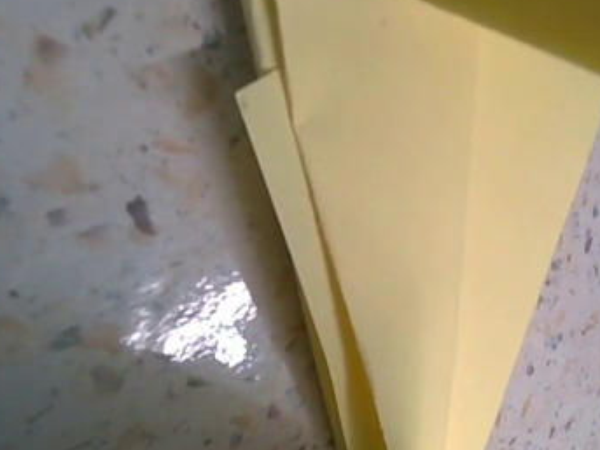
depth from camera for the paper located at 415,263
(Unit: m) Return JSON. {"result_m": 0.084}
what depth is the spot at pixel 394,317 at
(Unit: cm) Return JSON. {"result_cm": 8.3}
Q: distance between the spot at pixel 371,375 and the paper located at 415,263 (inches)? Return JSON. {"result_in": 0.6}
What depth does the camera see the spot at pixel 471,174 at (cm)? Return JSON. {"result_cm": 9.1}
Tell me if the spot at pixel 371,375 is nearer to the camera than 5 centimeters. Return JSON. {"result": false}
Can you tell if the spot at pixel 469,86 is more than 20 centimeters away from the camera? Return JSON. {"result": false}
